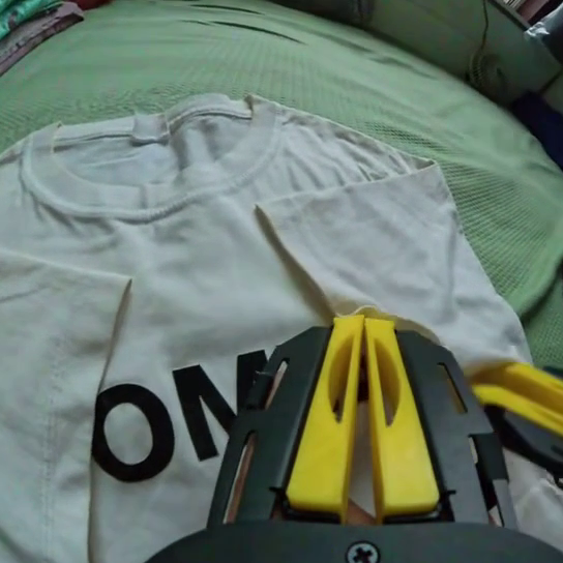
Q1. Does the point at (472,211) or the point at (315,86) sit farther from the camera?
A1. The point at (315,86).

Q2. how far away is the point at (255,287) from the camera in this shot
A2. 7.4 inches.

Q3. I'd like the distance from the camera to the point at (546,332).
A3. 9.9 inches.

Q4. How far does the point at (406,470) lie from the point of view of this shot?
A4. 2.2 inches.

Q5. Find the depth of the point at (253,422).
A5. 3.0 inches.

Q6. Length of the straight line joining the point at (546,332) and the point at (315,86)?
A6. 18.7 inches.

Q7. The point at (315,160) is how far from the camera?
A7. 10.7 inches.

